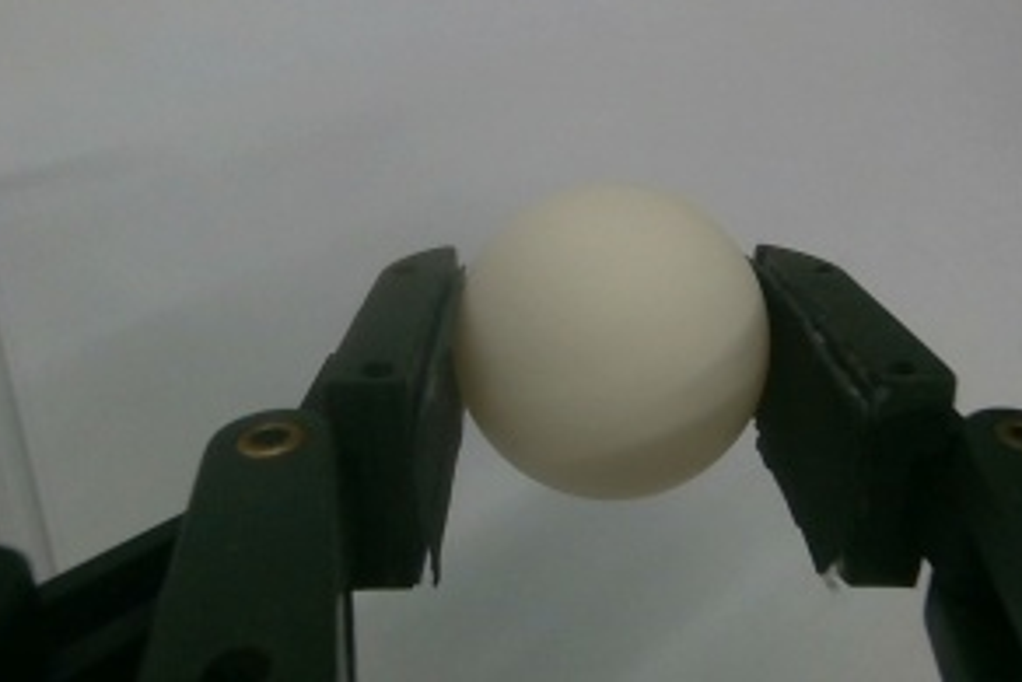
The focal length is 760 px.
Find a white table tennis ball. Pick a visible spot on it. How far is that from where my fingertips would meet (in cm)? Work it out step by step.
Where the fingertips would meet: pixel (597, 312), depth ~ 11.4 cm
White table tennis ball: pixel (610, 334), depth ~ 7.2 cm
Forward = object depth - fingertip depth = 7.2 - 11.4 = -4.2 cm
Right of the fingertips ~ -0.2 cm
Down from the fingertips ~ -0.1 cm
Straight-line distance = sqrt(forward**2 + right**2 + down**2) = sqrt((-4.2)**2 + (-0.2)**2 + (-0.1)**2) = 4.2 cm
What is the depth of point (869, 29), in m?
0.30
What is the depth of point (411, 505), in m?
0.07
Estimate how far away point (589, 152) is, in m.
0.23
